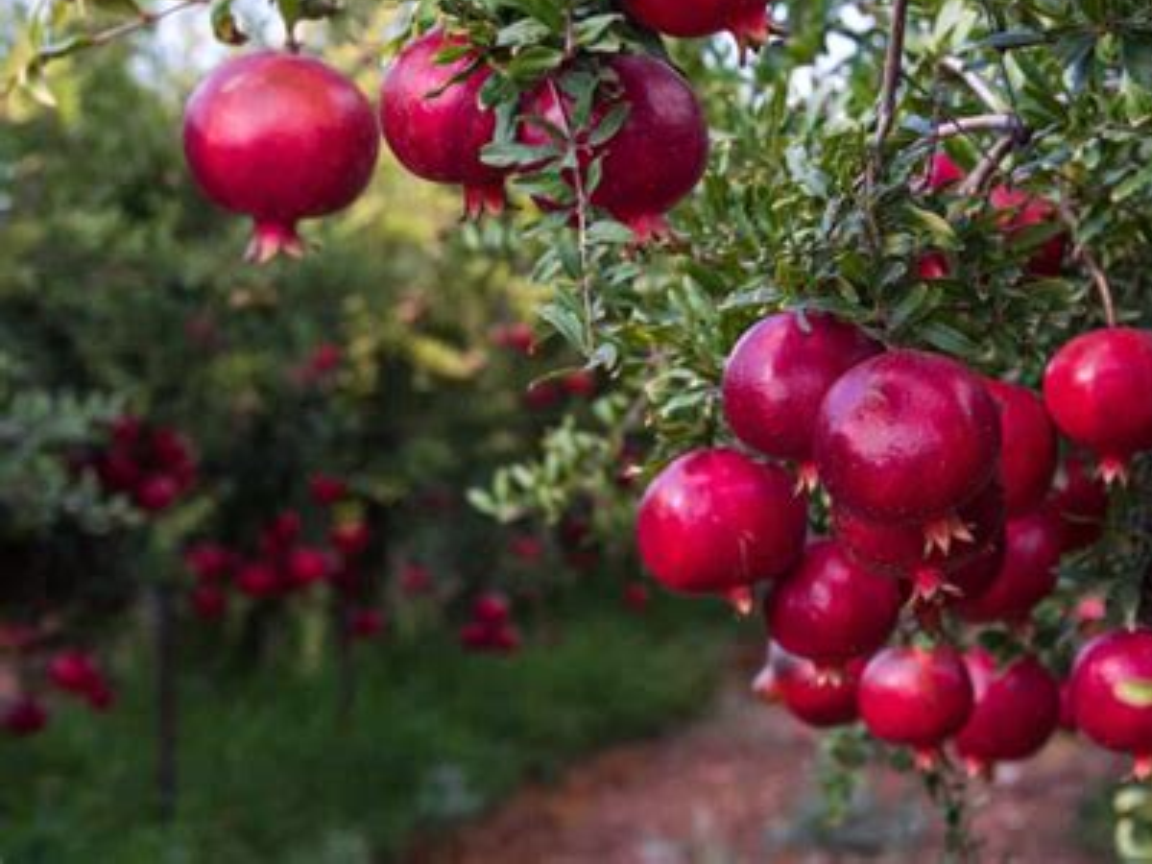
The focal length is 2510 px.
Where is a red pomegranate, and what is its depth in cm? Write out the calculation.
Pixel: (280, 145)
Edge pixels: (217, 70), (338, 208)
Size in the image = √((338 - 217)² + (208 - 70)²) = 184 px
True size ≈ 8.8 cm
Depth = focal length · true size / size in the image = 2510 · 8.8 / 184 = 120.0 cm
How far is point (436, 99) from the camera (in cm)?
112.0
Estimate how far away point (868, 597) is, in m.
1.26
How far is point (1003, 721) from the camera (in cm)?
143.9
